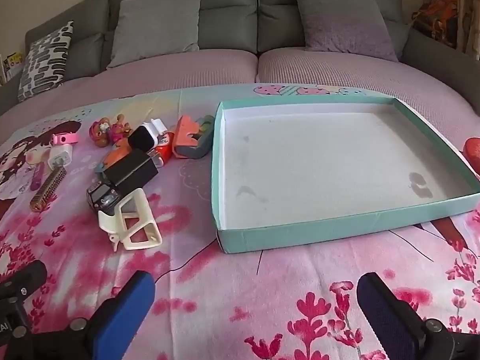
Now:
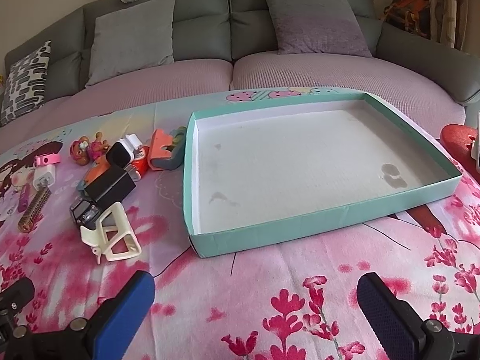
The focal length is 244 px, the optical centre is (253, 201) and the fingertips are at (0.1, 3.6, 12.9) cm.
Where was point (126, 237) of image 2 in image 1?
[147, 226]
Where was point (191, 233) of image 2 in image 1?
[219, 227]
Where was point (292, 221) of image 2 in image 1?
[324, 223]
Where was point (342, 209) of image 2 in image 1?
[373, 215]
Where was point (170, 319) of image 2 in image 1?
[191, 315]
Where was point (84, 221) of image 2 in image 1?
[102, 206]
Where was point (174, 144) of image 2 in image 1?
[200, 132]
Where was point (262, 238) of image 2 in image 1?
[293, 238]
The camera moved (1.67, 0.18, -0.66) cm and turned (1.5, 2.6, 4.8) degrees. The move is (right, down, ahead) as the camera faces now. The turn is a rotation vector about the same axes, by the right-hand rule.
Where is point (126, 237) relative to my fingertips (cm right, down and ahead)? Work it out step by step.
Same point in image 1: (147, 226)
Lens distortion: too large to triangulate
Estimated depth ≈ 19.4 cm
Right of the camera ≈ -11.3 cm
Down from the camera ≈ 3.2 cm
From the fingertips = (right, down, depth) - fingertips = (-11.3, 3.2, 19.4) - (0.1, 3.6, 12.9) = (-11.4, -0.4, 6.5) cm
Between the fingers? no
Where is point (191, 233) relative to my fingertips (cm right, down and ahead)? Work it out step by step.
Same point in image 1: (219, 227)
Lens distortion: too large to triangulate
Estimated depth ≈ 18.0 cm
Right of the camera ≈ -4.8 cm
Down from the camera ≈ 2.4 cm
From the fingertips = (right, down, depth) - fingertips = (-4.8, 2.4, 18.0) - (0.1, 3.6, 12.9) = (-4.9, -1.2, 5.1) cm
Between the fingers? no
